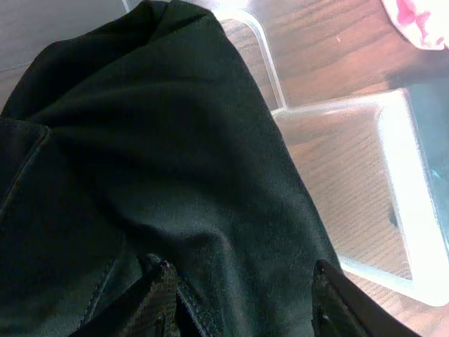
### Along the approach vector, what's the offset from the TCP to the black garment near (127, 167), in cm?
~4.8 cm

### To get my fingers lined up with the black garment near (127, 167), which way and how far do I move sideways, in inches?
left 1.8 in

